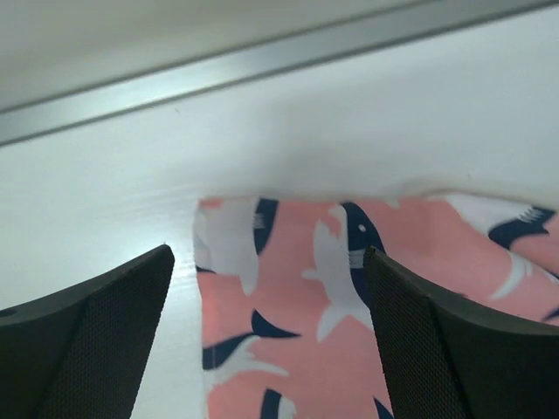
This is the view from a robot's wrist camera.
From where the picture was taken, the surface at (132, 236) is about 0.24 metres away.
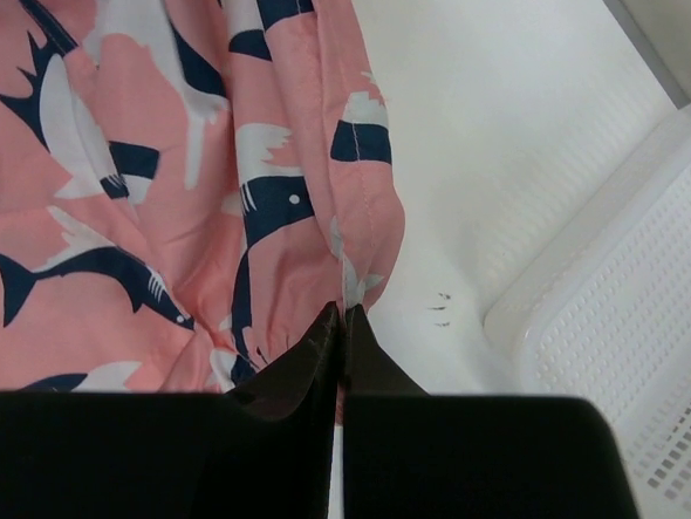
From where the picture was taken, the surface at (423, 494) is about 0.03 metres away.
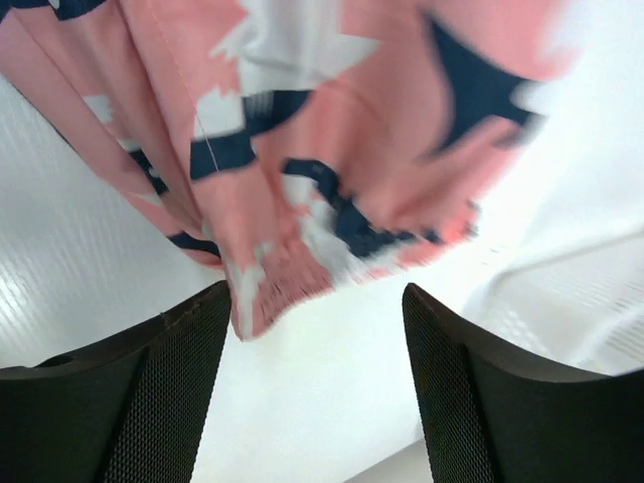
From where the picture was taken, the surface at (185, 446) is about 0.10 metres away.
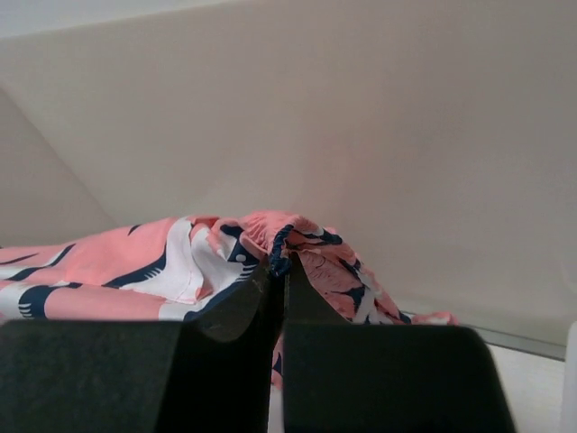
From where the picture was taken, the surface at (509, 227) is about 0.43 metres away.
